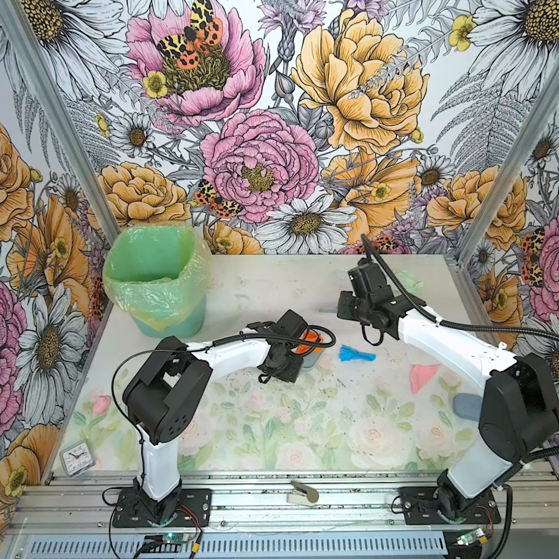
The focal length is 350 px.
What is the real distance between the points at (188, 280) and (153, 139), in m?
0.415
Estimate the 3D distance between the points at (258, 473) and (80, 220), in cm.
81.9
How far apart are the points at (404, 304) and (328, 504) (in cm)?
47.5
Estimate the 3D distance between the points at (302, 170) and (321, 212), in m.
0.163
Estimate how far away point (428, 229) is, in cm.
120.6
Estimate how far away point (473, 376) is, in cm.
50.9
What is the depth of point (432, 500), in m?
0.761
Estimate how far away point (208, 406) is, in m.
0.895
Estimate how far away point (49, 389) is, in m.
0.856
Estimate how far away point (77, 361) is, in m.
0.977
